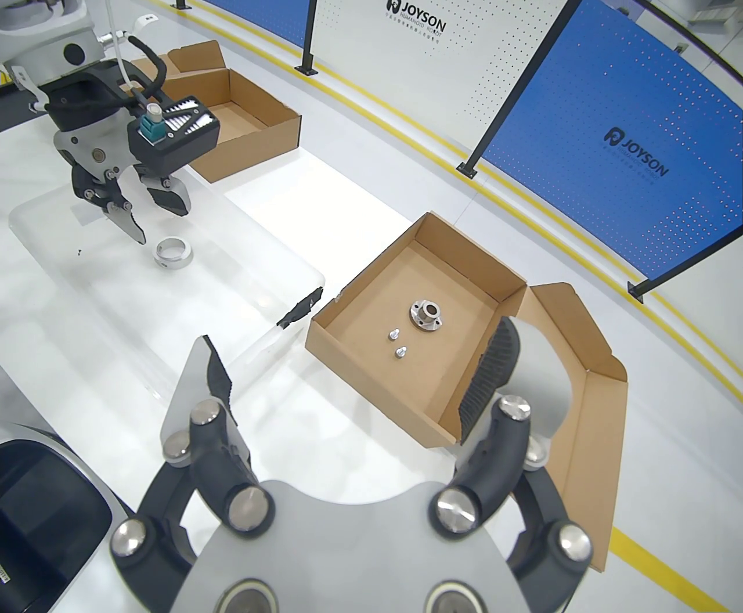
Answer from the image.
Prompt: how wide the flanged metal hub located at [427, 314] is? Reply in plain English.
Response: The flanged metal hub located at [427, 314] is approximately 4.8 centimetres in width.

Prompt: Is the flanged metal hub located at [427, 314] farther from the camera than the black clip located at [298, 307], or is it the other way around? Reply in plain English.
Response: Between the flanged metal hub located at [427, 314] and the black clip located at [298, 307], the more distant from the lens is the flanged metal hub.

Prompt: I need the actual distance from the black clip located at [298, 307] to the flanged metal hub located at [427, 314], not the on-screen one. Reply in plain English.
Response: The estimated distance from the flanged metal hub located at [427, 314] to the black clip located at [298, 307] is 21.7 centimetres.

